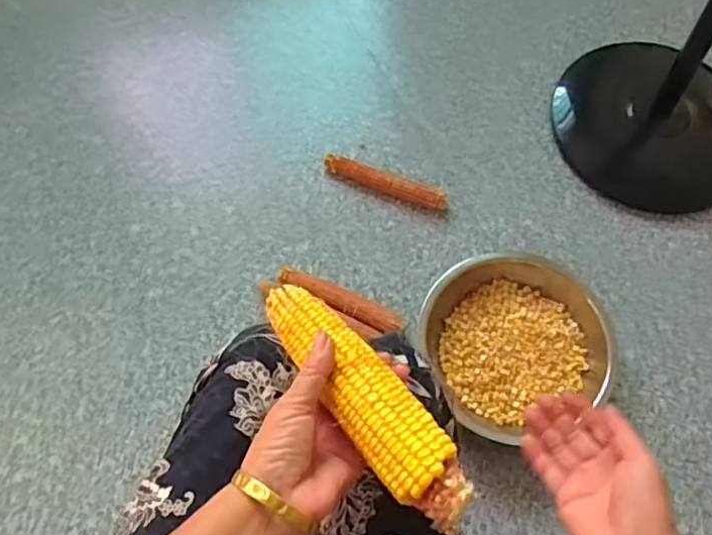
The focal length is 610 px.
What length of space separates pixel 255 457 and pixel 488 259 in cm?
63.8

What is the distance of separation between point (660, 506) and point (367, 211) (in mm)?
730

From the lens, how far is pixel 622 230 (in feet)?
3.36

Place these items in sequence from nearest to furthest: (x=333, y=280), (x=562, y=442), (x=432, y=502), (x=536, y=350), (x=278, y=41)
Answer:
(x=432, y=502) → (x=562, y=442) → (x=536, y=350) → (x=333, y=280) → (x=278, y=41)

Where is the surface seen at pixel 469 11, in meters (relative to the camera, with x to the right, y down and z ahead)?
(0.238, -0.533, 1.261)

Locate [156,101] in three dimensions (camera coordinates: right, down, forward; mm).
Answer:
(-374, -313, 1170)

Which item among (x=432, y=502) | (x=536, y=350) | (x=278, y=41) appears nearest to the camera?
(x=432, y=502)

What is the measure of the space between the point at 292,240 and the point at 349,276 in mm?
112

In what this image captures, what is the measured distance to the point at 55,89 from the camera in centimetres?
116.8

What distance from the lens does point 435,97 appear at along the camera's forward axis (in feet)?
3.73

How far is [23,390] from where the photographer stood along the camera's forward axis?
2.977 ft

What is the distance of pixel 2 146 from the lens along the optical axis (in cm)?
110.4

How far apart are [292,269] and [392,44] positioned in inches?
21.40

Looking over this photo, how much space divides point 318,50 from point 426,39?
218 millimetres

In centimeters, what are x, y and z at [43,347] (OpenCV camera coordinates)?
(-46.3, 11.9, 93.1)

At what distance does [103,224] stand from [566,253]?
76.5cm

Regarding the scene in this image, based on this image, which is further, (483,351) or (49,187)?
(49,187)

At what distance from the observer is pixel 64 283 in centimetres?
97.4

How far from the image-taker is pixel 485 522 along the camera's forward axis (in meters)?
0.82

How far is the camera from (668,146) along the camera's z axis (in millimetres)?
1291

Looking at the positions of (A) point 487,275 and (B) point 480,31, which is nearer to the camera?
(A) point 487,275

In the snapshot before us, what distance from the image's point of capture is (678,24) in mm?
1217

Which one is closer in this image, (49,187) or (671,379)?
(671,379)
